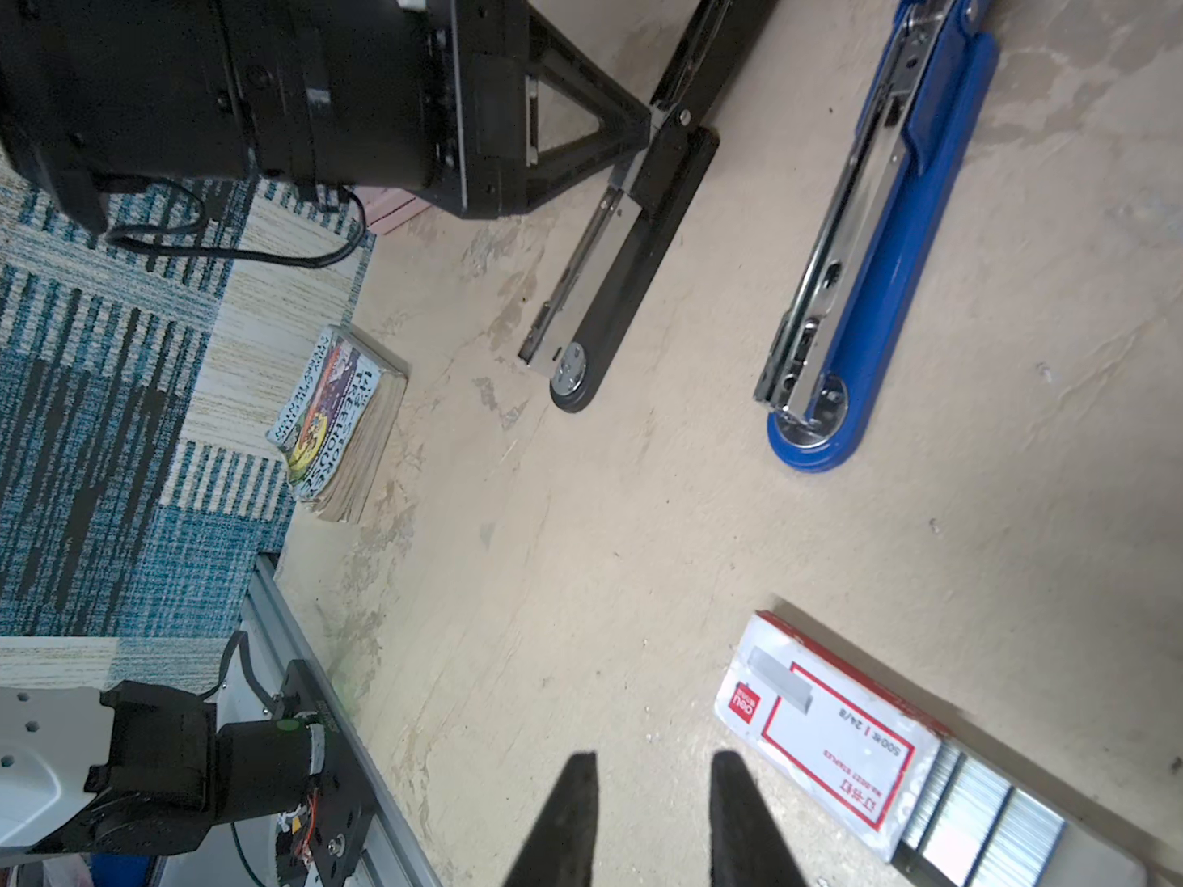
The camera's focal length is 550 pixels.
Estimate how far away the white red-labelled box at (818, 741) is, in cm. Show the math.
Actual size ≈ 4.0 cm
Edge pixels: (793, 780), (863, 675)
Size in pixels = √((863 − 793)² + (780 − 675)²) = 126 px
Depth = focal length × actual size / size in pixels = 550 × 4.0 / 126 = 17.5 cm
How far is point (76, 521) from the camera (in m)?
0.540
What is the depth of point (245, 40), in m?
0.155
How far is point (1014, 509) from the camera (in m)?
0.162
